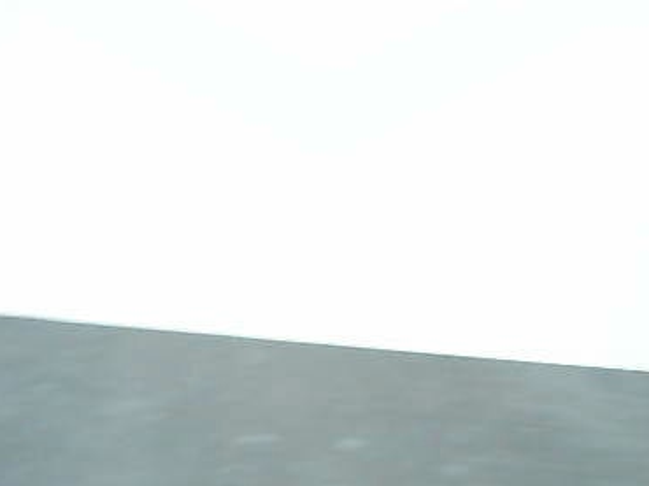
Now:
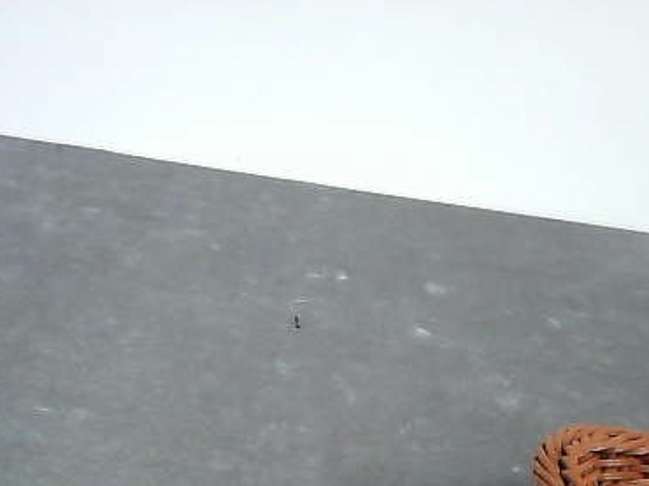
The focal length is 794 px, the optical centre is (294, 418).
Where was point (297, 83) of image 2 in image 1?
[223, 256]
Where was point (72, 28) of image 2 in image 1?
[20, 221]
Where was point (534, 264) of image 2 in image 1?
[437, 408]
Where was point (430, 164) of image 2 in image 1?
[345, 316]
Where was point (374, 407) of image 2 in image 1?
out of view
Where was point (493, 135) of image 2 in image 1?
[397, 291]
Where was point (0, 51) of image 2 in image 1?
out of view
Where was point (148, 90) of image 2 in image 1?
[90, 267]
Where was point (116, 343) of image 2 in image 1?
out of view
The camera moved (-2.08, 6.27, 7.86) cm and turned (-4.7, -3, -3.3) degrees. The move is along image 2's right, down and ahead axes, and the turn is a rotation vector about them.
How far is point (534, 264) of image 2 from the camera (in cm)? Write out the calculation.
Match in image 1: (437, 408)
Lens distortion: small
Without the rotation = (437, 408) rotated by (4.7, 3, 3.3) degrees = (483, 352)
Shift in y = 352 − 264 = 88 px
Pixels from centre = 352 − 418 = -66 px
Depth = (focal length × move down − pixels from centre × move ahead) ÷ shift = (794 × 6.27 − (-66) × 7.86) ÷ 88 = (4978.38 − (-518.76)) ÷ 88 = 5497.14 ÷ 88 = 62.5 cm
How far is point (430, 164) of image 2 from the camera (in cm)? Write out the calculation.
Match in image 1: (345, 316)
Lens distortion: small
Without the rotation = (345, 316) rotated by (4.7, 3, 3.3) degrees = (396, 253)
Shift in y = 253 − 164 = 89 px
Pixels from centre = 253 − 418 = -165 px
Depth = (focal length × move down − pixels from centre × move ahead) ÷ shift = (794 × 6.27 − (-165) × 7.86) ÷ 89 = (4978.38 − (-1296.9)) ÷ 89 = 6275.28 ÷ 89 = 70.5 cm
